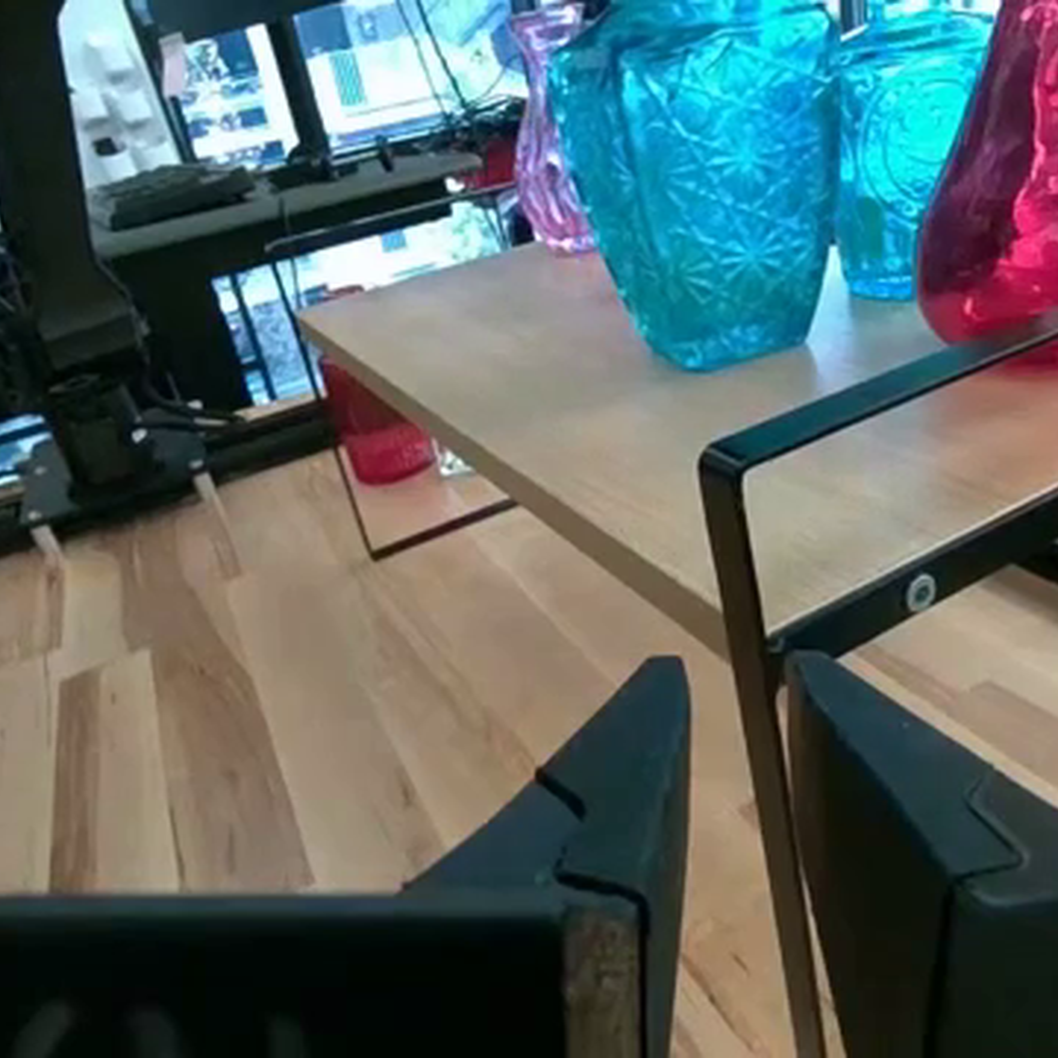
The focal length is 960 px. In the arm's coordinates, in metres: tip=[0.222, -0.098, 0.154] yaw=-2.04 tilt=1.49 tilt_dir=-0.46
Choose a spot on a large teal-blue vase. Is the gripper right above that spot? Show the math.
Large teal-blue vase: pixel (692, 83)
Where the gripper would land: below the picture
Error right in the picture ≈ 0.011 m
Error up in the picture ≈ 0.192 m
Picture right, in the arm's axes = (cos(yaw), sin(yaw)) = (cos(-2.04), sin(-2.04)) = (-0.452, -0.892)
Picture up, in the arm's axes = (-sin(yaw), cos(yaw)) = (0.892, -0.452)
Move = error right * picture right + error up * picture up = 0.011 * (-0.452, -0.892) + 0.192 * (0.892, -0.452) = (0.166, -0.097) m
Target = tip + move = (0.222, -0.098) + (0.166, -0.097) = (0.388, -0.195) m
Distance to move = sqrt(0.166^2 + (-0.097)^2) = 0.192 m
Lined up (within 0.02 m)? 0.192 >= 0.02, so no
